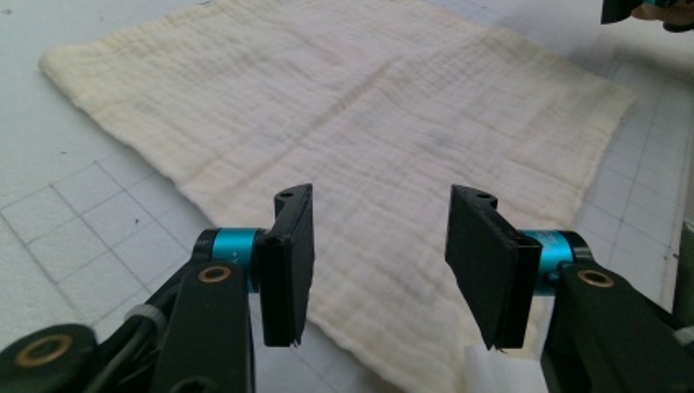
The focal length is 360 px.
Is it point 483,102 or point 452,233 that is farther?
point 483,102

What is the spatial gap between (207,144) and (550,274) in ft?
0.541

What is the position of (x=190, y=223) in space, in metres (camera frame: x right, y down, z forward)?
(-0.068, 0.012, 0.153)

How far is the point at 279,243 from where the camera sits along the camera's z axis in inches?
2.87

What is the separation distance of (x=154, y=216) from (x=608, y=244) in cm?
21.6

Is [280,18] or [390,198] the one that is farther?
[280,18]

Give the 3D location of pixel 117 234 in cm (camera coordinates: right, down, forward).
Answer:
(-9.4, 1.6, 14.5)

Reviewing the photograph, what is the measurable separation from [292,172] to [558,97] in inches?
8.42

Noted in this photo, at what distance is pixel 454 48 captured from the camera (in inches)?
11.49

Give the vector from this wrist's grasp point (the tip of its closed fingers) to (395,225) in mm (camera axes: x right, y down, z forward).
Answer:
(13, 6, 54)

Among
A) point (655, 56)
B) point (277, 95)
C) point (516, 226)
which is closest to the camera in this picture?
point (516, 226)

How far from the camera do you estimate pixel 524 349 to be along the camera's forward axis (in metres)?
0.137

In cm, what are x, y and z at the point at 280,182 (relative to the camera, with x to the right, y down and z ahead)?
(-3.3, -0.7, 17.4)

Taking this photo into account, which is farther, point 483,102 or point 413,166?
point 483,102

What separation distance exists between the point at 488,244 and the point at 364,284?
7.4cm

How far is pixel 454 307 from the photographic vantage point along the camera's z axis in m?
0.145

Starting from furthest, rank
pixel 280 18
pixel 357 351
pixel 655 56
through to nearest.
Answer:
pixel 655 56 → pixel 280 18 → pixel 357 351

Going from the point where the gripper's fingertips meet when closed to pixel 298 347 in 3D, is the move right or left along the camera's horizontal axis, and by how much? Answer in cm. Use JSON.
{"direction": "left", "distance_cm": 2.7}

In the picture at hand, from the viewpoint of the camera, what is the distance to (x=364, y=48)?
0.271m

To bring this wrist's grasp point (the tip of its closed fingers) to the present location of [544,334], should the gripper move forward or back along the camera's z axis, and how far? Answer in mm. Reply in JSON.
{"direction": "forward", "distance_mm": 25}

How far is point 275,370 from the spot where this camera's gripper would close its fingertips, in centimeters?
6.3

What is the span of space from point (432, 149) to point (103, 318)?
0.173m

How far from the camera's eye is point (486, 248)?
81 mm

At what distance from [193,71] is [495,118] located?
197 millimetres

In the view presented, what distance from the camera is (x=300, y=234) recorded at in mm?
83

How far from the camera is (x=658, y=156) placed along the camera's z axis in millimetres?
232

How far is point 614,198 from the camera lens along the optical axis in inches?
7.88
